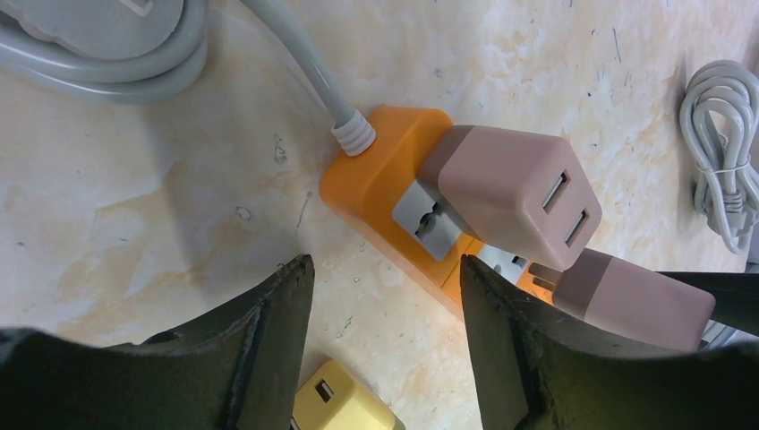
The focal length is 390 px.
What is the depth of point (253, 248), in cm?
14.0
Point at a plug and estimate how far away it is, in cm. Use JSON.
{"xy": [507, 178], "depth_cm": 10.4}
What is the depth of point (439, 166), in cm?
12.5
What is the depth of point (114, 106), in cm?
10.9
